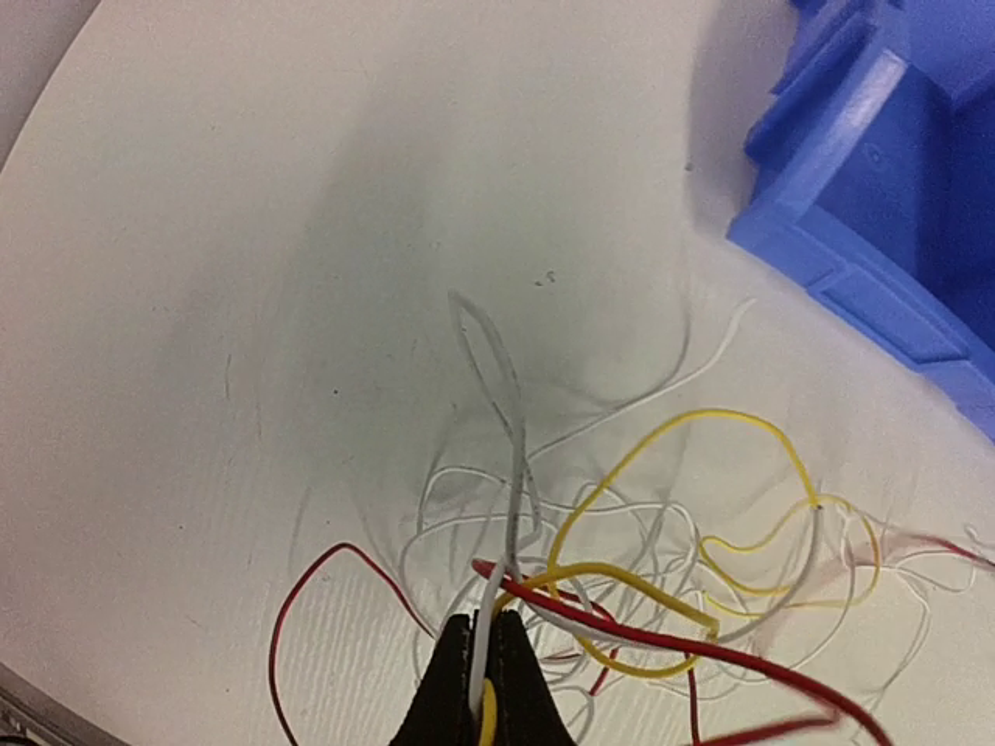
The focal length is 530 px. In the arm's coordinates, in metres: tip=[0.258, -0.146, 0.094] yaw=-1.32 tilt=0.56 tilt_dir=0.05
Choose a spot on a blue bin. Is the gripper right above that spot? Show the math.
Blue bin: pixel (872, 148)
Spot straight below the gripper: (451, 534)
Offset right in the image ≈ 0.224 m
Offset up in the image ≈ 0.182 m
Image right, in the arm's axes = (cos(yaw), sin(yaw)) = (cos(-1.32), sin(-1.32)) = (0.248, -0.969)
Image up, in the arm's axes = (-sin(yaw), cos(yaw)) = (0.969, 0.248)
Move = offset right · image right + offset up · image up = 0.224 · (0.248, -0.969) + 0.182 · (0.969, 0.248) = (0.232, -0.172) m
Goal = tip + move = (0.258, -0.146) + (0.232, -0.172) = (0.490, -0.318) m
Length of the move = √(0.232² + (-0.172)²) = 0.289 m
Lined up (within 0.02 m)? 0.289 ≥ 0.02, so no
